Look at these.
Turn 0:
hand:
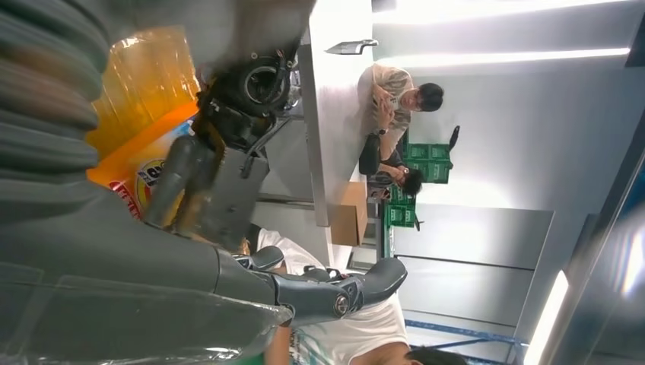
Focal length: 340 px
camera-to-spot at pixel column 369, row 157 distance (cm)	193
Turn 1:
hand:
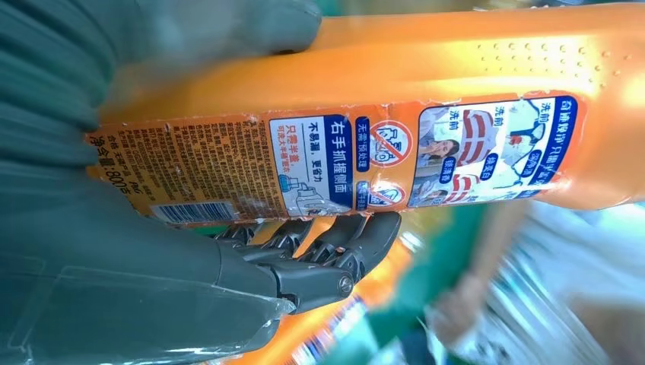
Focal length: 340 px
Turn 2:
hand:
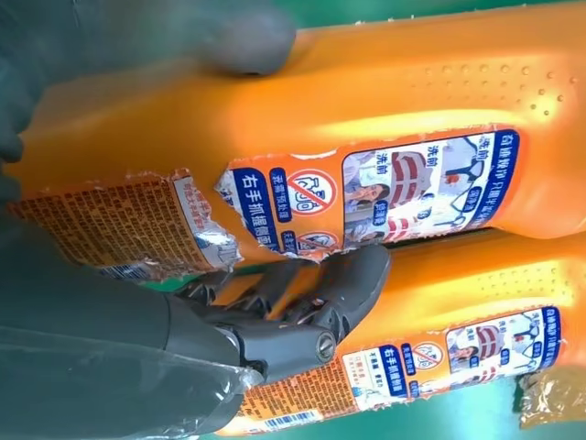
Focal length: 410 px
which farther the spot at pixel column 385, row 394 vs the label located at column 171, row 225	spot at pixel column 385, row 394
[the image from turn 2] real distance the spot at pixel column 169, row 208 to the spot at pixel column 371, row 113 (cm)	6
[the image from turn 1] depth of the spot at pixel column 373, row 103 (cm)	10
